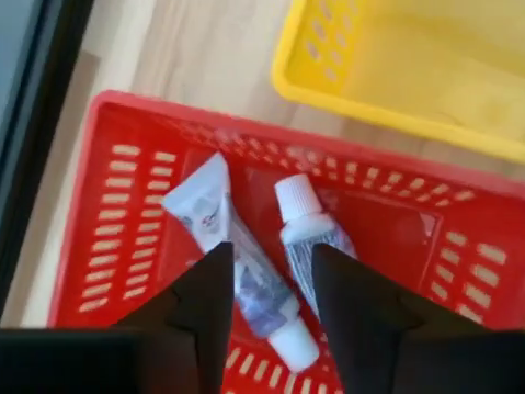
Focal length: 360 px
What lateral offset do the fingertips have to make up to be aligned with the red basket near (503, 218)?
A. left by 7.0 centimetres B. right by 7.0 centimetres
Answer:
B
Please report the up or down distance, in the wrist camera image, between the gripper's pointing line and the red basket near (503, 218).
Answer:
Up by 1.3 centimetres
